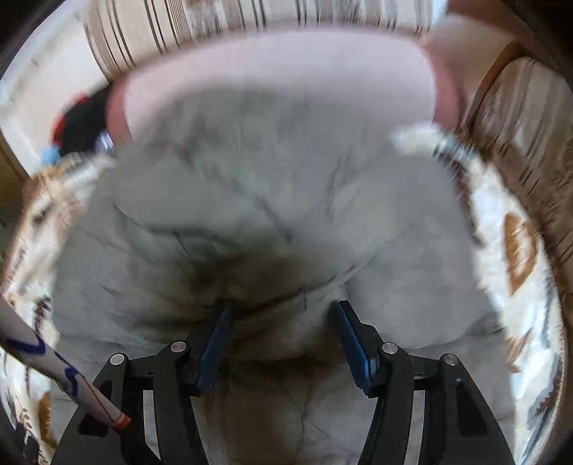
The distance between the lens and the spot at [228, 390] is 0.128 metres.
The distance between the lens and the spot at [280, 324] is 0.122 metres.
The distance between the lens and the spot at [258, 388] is 0.128 metres.
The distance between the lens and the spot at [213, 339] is 0.083 metres.
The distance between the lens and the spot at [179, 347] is 0.074 metres.
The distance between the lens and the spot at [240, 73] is 0.285 metres.
